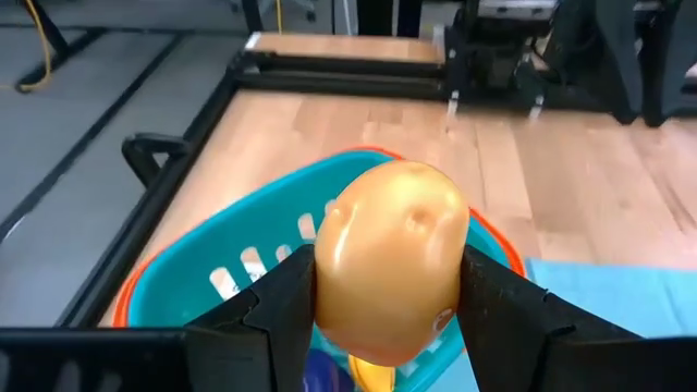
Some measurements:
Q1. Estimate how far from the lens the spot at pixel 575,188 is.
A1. Its depth is about 14.9 inches.

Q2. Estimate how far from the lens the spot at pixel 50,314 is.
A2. Its depth is about 45.0 inches.

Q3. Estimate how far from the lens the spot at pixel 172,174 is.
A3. Its depth is about 15.0 inches.

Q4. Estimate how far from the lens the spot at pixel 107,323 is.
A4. Its depth is about 11.6 inches.

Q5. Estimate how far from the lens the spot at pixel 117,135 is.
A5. Its depth is about 67.5 inches.

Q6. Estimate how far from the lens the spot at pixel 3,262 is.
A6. Its depth is about 49.8 inches.

